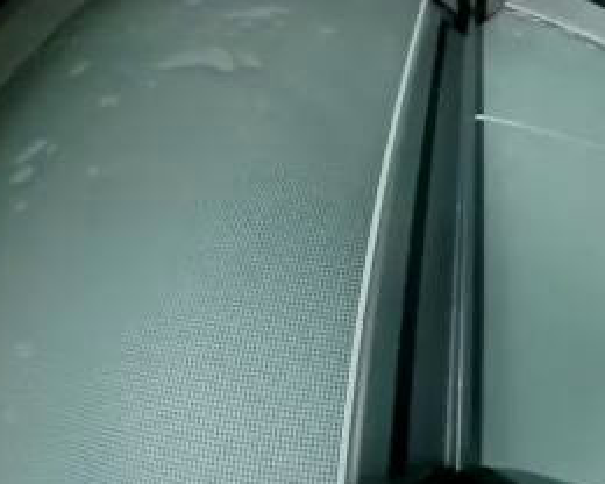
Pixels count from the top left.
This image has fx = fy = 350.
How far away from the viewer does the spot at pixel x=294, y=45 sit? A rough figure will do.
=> Somewhere near 0.31 m.
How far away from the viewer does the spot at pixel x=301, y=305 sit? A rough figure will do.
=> Somewhere near 0.19 m.
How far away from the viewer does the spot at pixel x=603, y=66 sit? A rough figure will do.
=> Somewhere near 0.30 m.
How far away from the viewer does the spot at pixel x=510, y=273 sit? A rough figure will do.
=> Somewhere near 0.18 m.
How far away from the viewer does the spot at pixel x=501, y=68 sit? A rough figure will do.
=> Somewhere near 0.29 m.
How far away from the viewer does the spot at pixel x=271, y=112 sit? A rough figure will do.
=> Somewhere near 0.27 m.
